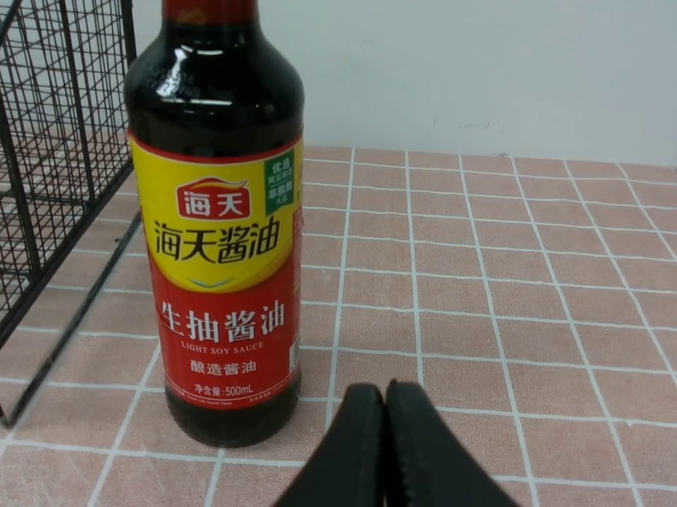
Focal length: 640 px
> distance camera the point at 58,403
30.1 centimeters
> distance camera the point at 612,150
57.8 centimeters
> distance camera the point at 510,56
53.1 centimeters
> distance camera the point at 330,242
43.7 centimeters
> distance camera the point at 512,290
40.6 centimeters
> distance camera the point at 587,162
58.0 centimeters
